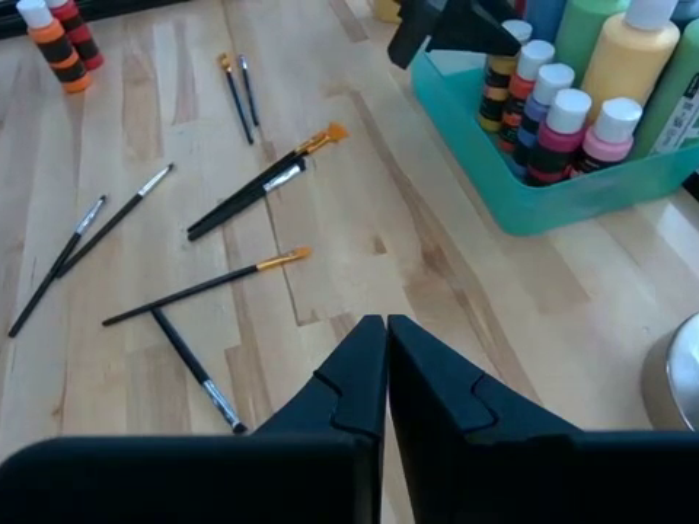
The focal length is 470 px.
1. Is the spot at <388, 165> more remote from the camera than the spot at <661, 336>? Write 1 for yes and 0 for no.
1
2. Is the spot at <53, 85> more remote from the camera than the spot at <607, 31>? Write 1 for yes and 0 for no.
1
3. Is the spot at <299, 61> more remote from the camera than the spot at <184, 383>? Write 1 for yes and 0 for no.
1
4. Is the spot at <130, 114> more remote from the camera than the green tray seen at <571, 197>? Write 1 for yes and 0 for no.
1
5. Judging from the image, how far is the green tray seen at <571, 197> from the spot at <53, 85>?
about 23.4 inches
6. Tell me the distance between the spot at <184, 383> and the spot at <607, 31>.
about 15.3 inches
